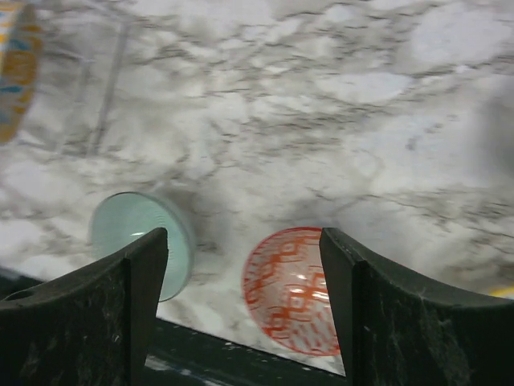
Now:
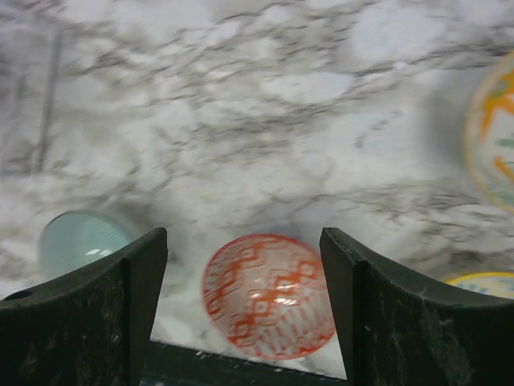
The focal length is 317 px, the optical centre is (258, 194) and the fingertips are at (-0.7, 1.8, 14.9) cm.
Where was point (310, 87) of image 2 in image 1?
[365, 86]
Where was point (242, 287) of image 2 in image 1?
[279, 281]
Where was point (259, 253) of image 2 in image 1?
[299, 248]
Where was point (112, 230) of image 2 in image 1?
[162, 213]
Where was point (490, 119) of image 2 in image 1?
out of view
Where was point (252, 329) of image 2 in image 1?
[287, 323]
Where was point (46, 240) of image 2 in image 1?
[97, 219]
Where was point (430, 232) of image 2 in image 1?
[478, 241]
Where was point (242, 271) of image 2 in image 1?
[281, 265]
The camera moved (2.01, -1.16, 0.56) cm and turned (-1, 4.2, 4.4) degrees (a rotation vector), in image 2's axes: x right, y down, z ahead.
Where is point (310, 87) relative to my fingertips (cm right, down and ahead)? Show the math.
Same point in image 1: (365, 86)
Lens distortion: small
With the camera's turn undone = (365, 86) rotated by (1, -4.2, -4.4) degrees = (332, 75)
Shift in x = 332 − 310 = 22 px
Pixels from centre = 332 − 258 = 74 px
Depth = (focal length × move right − pixels from centre × move ahead) / shift = (317 × 2.01 − 74 × 0.56) / 22 = (637.17 − 41.44) / 22 = 595.73 / 22 = 27.1 cm
Right of the camera = (x − centre x) × depth / focal length = (310 − 258) × 27.1 / 317 = 4.4 cm
Down from the camera = (y − centre y) × depth / focal length = (87 − 194) × 27.1 / 317 = -9.1 cm
Offset = (right, down, depth) − fingertips = (4.4, -9.1, 27.1) − (-0.7, 1.8, 14.9) = (5.1, -10.9, 12.2) cm
If I closed now, would that point be between the fingertips? no
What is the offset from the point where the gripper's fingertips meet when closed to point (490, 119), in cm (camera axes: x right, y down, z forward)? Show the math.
Same point in image 1: out of view, so can't triangulate
Estimated depth ≈ 24.1 cm
Right of the camera ≈ 17.9 cm
Down from the camera ≈ -5.8 cm
Offset = (right, down, depth) − fingertips = (17.9, -5.8, 24.1) − (-0.7, 1.8, 14.9) = (18.6, -7.6, 9.2) cm
If I closed now, would that point be between the fingertips? no
